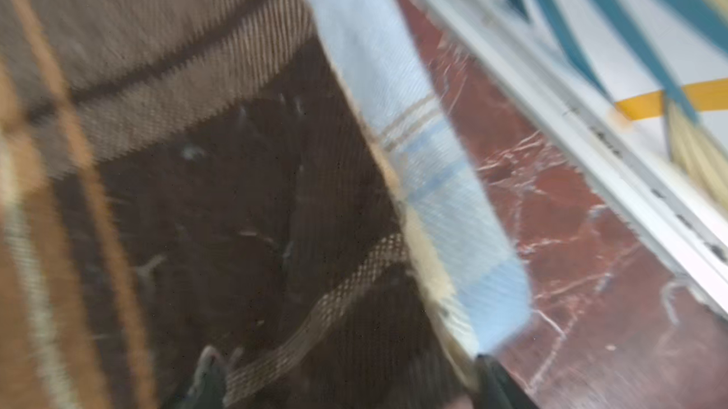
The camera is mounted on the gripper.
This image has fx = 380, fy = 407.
In which direction and by how much should the end effector translate sideways to align with the brown plaid blanket at pixel (102,196)? Answer in centimeters. Answer: 9.0 centimetres left.
Find the depth of the brown plaid blanket at pixel (102,196). Answer in centimeters. Answer: 13.8 centimetres.
